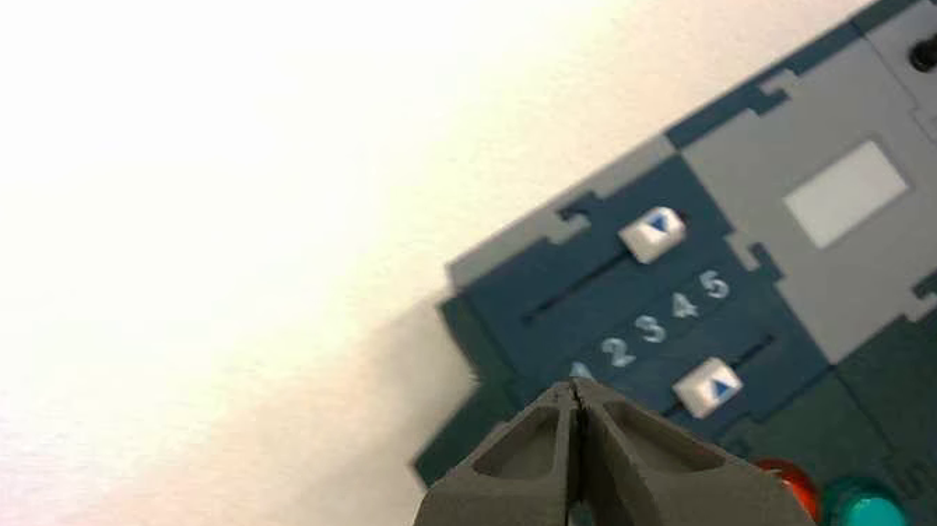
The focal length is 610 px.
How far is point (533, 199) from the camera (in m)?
0.231
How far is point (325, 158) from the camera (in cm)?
22.9
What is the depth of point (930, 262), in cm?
23.5
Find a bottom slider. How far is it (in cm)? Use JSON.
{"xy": [708, 389], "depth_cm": 20.5}
